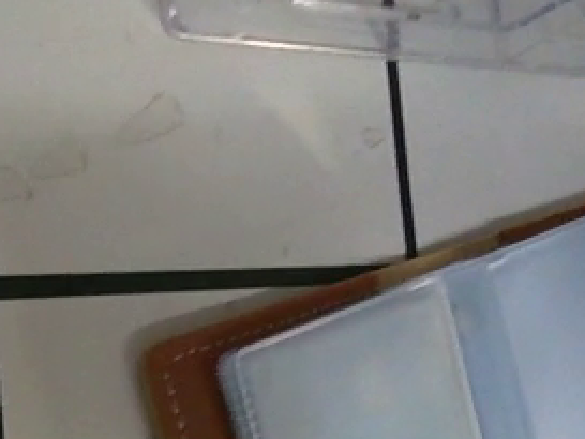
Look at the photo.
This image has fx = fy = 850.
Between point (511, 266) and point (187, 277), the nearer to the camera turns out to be point (187, 277).
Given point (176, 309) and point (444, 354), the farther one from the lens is point (444, 354).
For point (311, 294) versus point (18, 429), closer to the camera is point (18, 429).
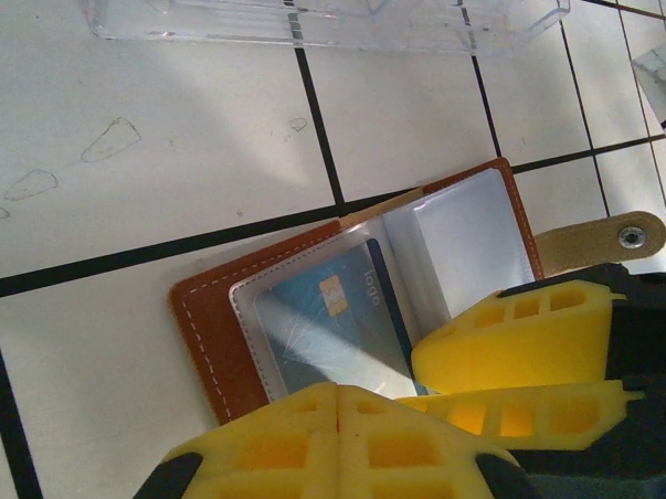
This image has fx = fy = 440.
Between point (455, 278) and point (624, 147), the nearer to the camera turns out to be point (455, 278).
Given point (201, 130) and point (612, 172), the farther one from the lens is point (612, 172).
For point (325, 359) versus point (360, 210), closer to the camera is point (325, 359).
